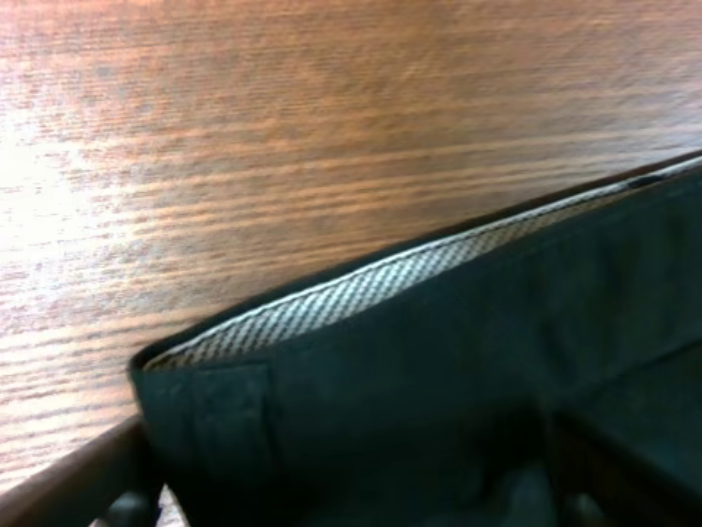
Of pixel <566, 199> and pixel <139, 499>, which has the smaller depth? Pixel <139, 499> is nearer the lens.
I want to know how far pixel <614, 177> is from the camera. Close to 10.6 cm.
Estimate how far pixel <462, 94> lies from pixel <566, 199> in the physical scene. The distance is about 3.3 cm.
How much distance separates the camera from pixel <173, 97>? 9.2 cm.
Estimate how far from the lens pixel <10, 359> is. It's about 9.6 cm away.
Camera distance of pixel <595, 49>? Looks like 10.1 cm.
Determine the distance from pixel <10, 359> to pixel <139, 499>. Roughly 4.0 cm.
